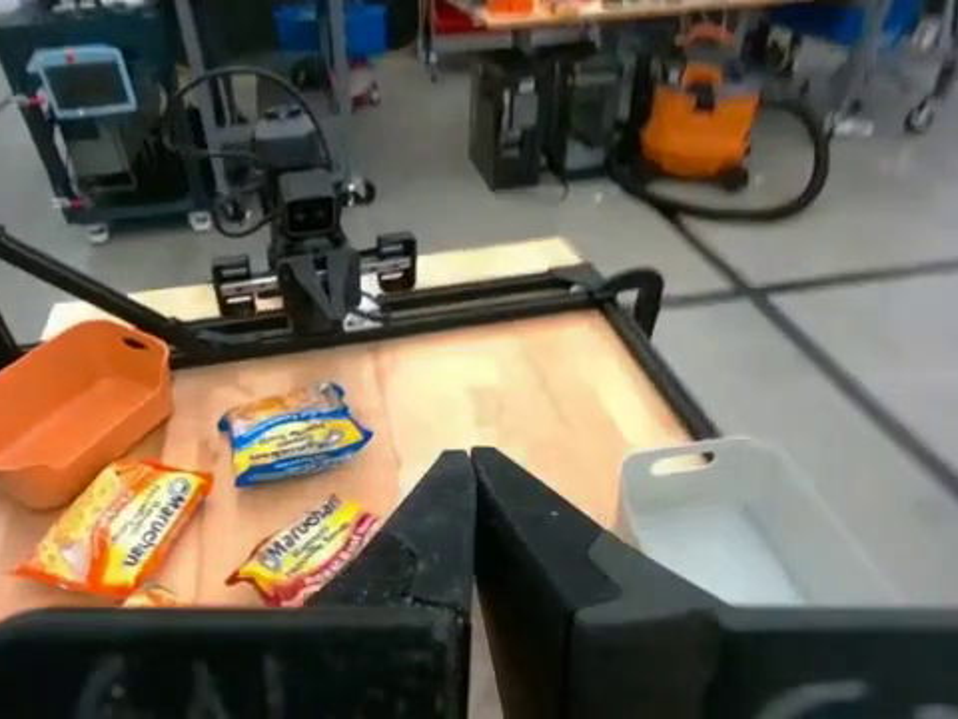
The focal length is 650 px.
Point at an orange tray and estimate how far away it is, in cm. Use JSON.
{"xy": [76, 400], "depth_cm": 72.2}
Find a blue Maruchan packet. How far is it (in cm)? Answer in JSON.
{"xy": [294, 432], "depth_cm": 63.9}
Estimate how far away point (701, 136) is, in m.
2.773
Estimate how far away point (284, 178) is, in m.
0.549
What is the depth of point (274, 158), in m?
0.566
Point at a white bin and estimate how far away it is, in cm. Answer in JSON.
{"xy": [725, 518], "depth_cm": 57.4}
